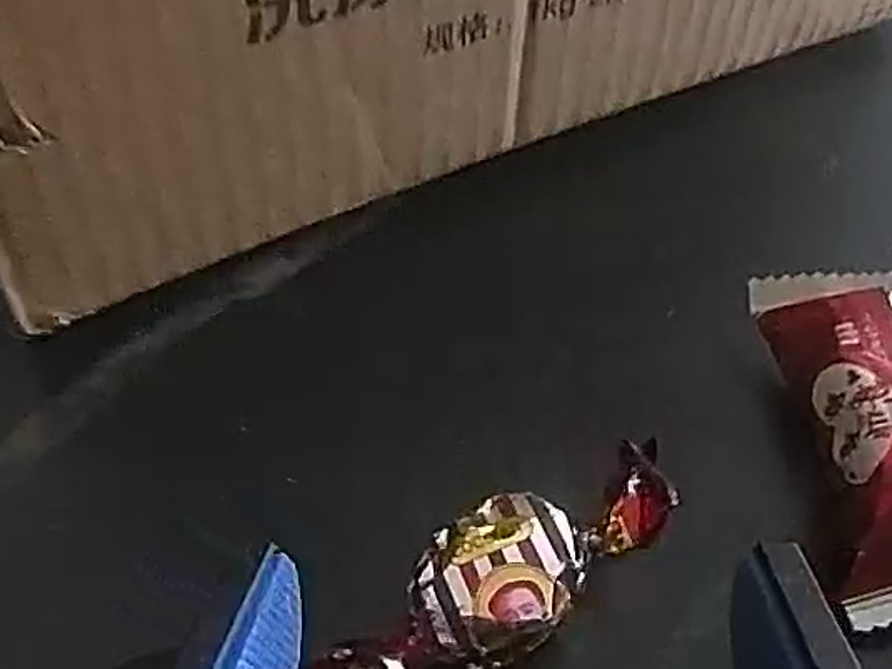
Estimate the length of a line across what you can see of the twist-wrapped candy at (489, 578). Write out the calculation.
Real span ~ 2.1 cm
Edge pixels: (452, 522), (534, 646)
Span in the image = sqrt((534 - 452)**2 + (646 - 522)**2) = 149 px
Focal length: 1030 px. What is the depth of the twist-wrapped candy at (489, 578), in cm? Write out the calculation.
Distance = focal length * real span / span in the image = 1030 * 2.1 / 149 = 14.5 cm
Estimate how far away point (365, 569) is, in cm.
15.7
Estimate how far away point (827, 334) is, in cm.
17.2
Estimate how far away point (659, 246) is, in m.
0.204
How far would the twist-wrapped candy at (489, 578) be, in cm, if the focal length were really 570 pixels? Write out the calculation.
Distance = focal length * real span / span in the image = 570 * 2.1 / 149 = 8.0 cm
